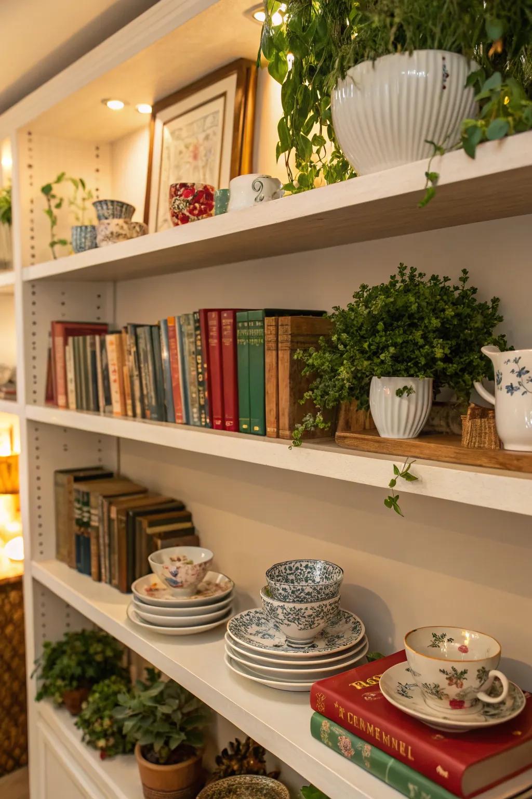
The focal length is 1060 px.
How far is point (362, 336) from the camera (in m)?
1.194
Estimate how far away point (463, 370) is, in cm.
119.8
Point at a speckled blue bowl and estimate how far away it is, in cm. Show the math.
Location: (305, 580)
Opposite edges: (267, 581), (342, 579)
Size in pixels = √((342 - 267)² + (581 - 579)²) = 75 px
Actual size ≈ 9.9 cm
Distance from the camera = focal length · actual size / size in pixels = 1060 · 9.9 / 75 = 139.9 cm
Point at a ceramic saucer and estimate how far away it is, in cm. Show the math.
Location: (447, 721)
Opposite edges: (381, 691), (517, 715)
Size in pixels = √((517 - 381)² + (715 - 691)²) = 138 px
Actual size ≈ 14.7 cm
Distance from the camera = focal length · actual size / size in pixels = 1060 · 14.7 / 138 = 112.9 cm
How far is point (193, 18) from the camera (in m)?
1.433
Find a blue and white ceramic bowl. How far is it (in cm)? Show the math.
Location: (300, 616)
Opposite edges: (264, 611), (336, 615)
Size in pixels = √((336 - 264)² + (615 - 611)²) = 72 px
Actual size ≈ 9.1 cm
Distance from the camera = focal length · actual size / size in pixels = 1060 · 9.1 / 72 = 134.0 cm
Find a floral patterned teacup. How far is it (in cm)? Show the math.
Location: (454, 667)
Opposite edges: (404, 640), (506, 695)
Size in pixels = √((506 - 404)² + (695 - 640)²) = 116 px
Actual size ≈ 12.4 cm
Distance from the camera = focal length · actual size / size in pixels = 1060 · 12.4 / 116 = 113.3 cm
